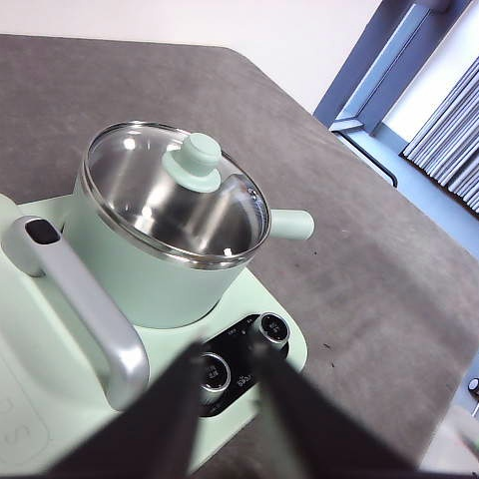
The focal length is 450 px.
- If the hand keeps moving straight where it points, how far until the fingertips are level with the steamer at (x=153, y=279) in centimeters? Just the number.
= 18.6
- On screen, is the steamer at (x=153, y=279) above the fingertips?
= yes
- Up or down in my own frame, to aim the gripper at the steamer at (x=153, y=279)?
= down
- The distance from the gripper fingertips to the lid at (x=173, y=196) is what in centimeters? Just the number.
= 22.6
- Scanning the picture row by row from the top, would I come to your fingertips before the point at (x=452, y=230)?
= no
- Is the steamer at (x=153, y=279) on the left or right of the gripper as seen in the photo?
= left
